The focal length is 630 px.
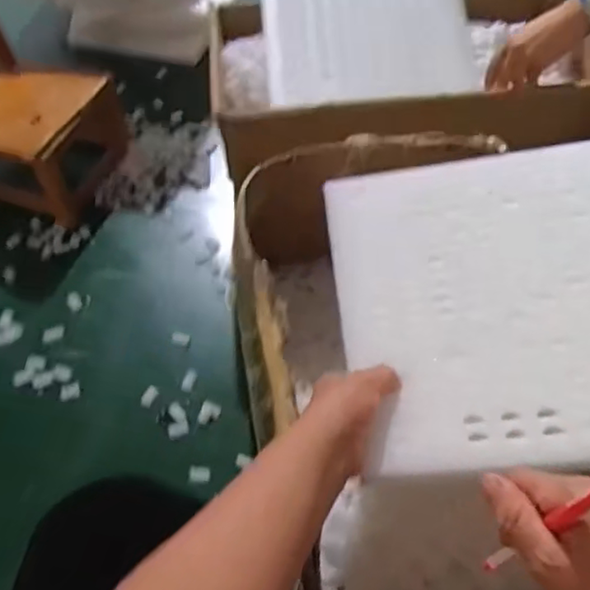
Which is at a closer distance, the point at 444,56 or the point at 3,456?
the point at 3,456

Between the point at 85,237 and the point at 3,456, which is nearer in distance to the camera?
the point at 3,456

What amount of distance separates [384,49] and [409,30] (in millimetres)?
56

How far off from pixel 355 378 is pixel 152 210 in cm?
79.2

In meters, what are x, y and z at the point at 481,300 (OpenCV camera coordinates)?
(0.171, 0.004, 0.580)

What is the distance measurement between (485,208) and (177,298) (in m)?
0.60

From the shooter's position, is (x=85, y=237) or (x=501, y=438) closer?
(x=501, y=438)

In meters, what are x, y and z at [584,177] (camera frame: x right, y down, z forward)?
(0.292, -0.119, 0.627)

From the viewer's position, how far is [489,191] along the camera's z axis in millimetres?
641

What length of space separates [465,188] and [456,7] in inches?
21.28

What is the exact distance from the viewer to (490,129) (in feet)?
3.23

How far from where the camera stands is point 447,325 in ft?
1.87

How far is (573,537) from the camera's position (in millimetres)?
358

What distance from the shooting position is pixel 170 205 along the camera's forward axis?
1205 millimetres

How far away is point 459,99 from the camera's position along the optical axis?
0.95m

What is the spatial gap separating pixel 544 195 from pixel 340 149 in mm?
236

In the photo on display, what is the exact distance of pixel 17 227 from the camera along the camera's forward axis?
3.734 ft

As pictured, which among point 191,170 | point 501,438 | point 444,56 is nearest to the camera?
point 501,438

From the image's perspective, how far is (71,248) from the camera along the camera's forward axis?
112.2cm

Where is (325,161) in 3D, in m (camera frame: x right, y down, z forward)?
(0.036, -0.159, 0.730)

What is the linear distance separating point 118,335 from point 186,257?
19.7 cm

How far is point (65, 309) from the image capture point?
41.17 inches

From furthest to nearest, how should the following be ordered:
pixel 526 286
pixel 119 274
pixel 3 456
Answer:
1. pixel 119 274
2. pixel 3 456
3. pixel 526 286
